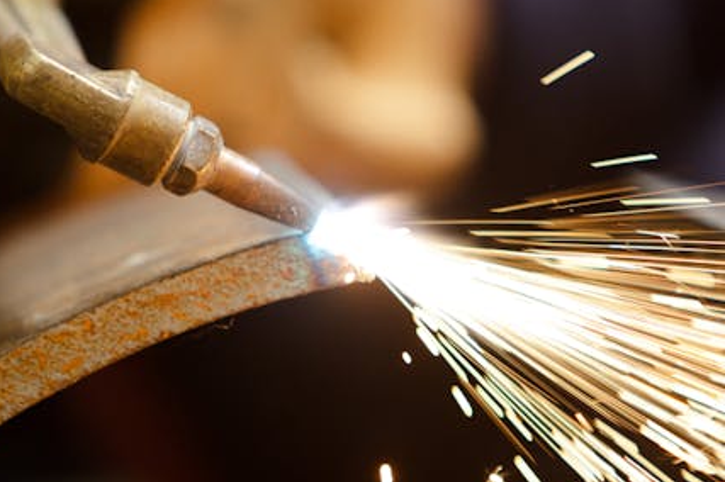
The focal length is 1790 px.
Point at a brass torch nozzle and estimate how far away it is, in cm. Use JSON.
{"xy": [143, 131], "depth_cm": 60.7}
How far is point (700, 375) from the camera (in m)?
0.77
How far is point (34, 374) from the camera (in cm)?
64.2
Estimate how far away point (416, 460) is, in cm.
82.3
